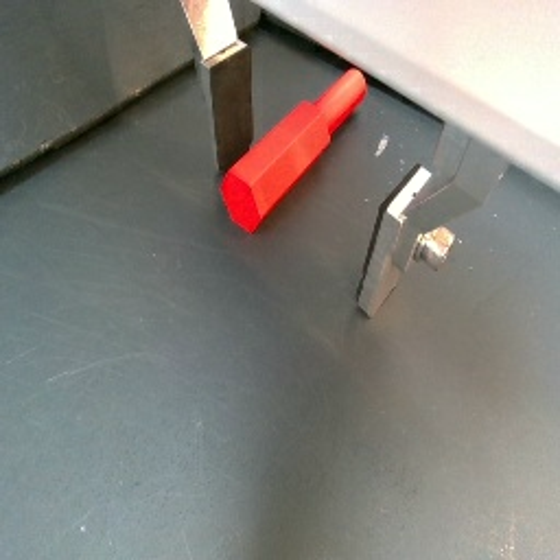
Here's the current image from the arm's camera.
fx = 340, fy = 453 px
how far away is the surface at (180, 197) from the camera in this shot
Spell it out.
one hundred fifty-nine millimetres
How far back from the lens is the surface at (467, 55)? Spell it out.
sixty-two millimetres
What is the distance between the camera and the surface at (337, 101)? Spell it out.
one hundred seventy-five millimetres
